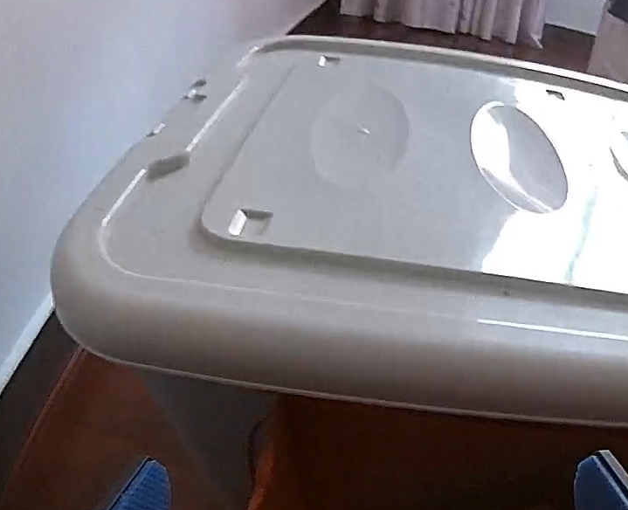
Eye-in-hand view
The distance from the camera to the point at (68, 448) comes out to 0.561 m.
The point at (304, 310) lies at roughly 0.227 m from the camera.
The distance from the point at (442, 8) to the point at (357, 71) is 1.706 m.
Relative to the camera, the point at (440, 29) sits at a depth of 1.980 m.
